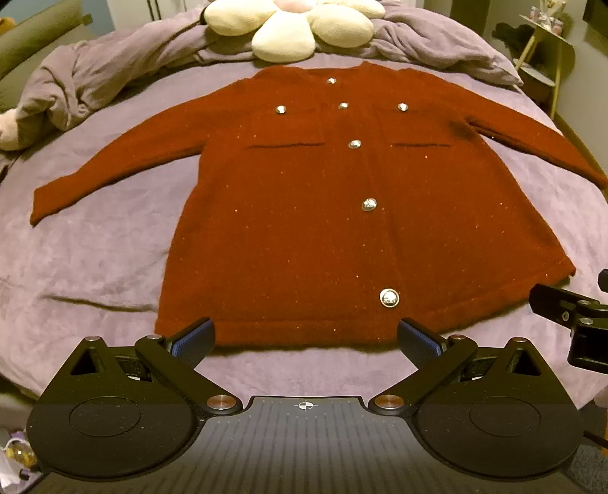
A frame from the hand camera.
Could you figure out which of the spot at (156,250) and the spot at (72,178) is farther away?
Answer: The spot at (72,178) is the more distant one.
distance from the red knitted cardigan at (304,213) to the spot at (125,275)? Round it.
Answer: roughly 23cm
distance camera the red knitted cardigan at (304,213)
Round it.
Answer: The camera is 31cm from the red knitted cardigan at (304,213).
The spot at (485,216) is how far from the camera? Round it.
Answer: It's about 30cm away.
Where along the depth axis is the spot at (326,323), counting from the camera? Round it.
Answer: Its depth is about 25cm.
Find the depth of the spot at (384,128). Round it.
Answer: Roughly 40cm from the viewpoint.
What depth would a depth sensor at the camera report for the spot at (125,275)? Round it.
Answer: The depth is 30cm.
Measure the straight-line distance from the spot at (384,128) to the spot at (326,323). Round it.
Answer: Roughly 32cm.
